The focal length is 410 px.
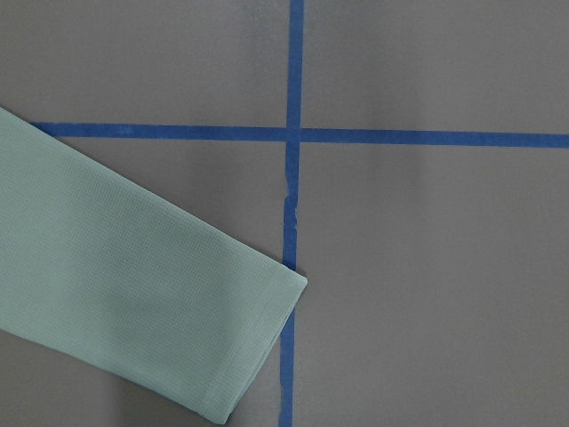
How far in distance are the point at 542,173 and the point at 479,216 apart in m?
0.055

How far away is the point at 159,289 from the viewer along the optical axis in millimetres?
303

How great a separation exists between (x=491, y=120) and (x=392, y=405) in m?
0.221

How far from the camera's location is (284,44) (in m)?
0.296

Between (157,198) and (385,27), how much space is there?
20.6 centimetres

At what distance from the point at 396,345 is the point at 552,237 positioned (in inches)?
5.48

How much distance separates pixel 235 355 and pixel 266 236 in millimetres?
92

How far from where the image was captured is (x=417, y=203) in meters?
0.300

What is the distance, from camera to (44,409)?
1.007ft

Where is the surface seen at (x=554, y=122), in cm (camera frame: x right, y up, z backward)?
(19.5, 6.5, -29.7)

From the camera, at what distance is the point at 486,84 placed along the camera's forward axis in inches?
11.70

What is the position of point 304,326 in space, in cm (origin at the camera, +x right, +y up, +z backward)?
(1.4, -8.5, -30.4)

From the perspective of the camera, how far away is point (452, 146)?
0.299 metres

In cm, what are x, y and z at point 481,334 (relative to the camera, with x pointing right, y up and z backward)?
(14.5, -9.1, -30.4)

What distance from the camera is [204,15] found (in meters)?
0.295

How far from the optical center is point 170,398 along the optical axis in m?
0.305

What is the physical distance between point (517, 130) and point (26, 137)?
355 mm

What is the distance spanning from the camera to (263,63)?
0.971 ft
